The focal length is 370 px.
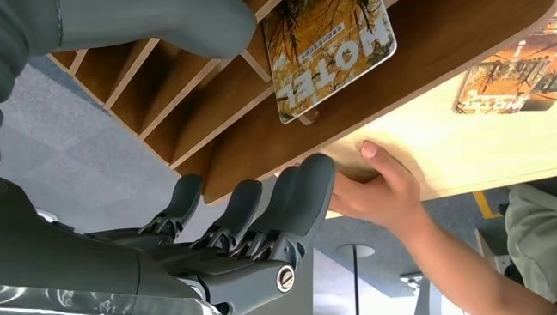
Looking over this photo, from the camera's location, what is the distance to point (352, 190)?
0.43 meters

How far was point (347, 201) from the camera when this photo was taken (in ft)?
1.40

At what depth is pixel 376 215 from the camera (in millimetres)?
445

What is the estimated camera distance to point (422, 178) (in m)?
0.48
